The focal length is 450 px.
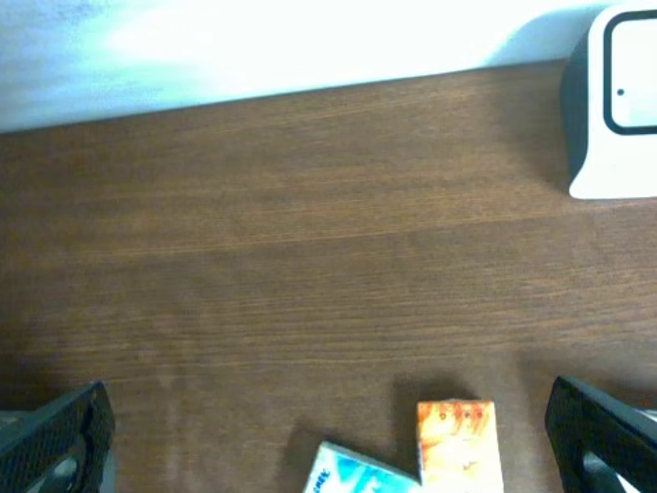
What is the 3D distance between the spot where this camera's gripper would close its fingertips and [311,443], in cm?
27.3

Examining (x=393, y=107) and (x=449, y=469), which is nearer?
(x=449, y=469)

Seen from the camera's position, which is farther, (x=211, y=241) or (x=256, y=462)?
(x=211, y=241)

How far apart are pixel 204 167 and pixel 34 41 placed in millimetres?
162

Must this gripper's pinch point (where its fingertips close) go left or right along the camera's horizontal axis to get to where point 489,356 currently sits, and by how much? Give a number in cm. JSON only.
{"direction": "right", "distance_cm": 12.5}

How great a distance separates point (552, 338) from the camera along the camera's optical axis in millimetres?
340

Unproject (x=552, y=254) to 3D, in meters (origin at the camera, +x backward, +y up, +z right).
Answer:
(-0.358, -0.006, 0.182)

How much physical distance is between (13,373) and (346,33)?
40.7 centimetres

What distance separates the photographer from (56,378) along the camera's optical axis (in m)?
0.380

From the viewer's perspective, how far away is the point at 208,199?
410 millimetres

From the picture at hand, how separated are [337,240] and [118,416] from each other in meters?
0.233

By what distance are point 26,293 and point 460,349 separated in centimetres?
38.6

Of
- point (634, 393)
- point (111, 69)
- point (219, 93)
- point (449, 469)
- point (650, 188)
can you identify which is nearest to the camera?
point (449, 469)

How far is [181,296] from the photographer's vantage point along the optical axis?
387 millimetres

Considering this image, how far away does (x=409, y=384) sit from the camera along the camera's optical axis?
344mm

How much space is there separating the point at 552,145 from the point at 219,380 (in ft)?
1.135

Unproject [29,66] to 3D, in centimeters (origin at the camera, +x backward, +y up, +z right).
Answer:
(-38.1, 15.5, -25.7)

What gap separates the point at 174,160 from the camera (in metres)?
0.426

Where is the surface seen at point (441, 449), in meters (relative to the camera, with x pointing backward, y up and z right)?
(-0.302, -0.139, 0.077)

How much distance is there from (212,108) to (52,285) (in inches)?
8.73

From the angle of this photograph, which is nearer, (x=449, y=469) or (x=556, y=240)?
(x=449, y=469)

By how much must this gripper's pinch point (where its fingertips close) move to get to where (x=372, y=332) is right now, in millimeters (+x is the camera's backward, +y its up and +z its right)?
(-263, -35, 36)

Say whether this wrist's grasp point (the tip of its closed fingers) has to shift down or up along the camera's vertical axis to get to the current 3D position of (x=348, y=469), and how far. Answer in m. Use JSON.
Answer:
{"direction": "down", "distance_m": 0.120}

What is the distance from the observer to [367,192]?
15.44 inches

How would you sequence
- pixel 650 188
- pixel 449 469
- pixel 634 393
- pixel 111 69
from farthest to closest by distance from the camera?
pixel 111 69
pixel 650 188
pixel 634 393
pixel 449 469

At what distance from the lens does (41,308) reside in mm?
399

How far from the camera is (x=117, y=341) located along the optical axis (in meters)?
0.382
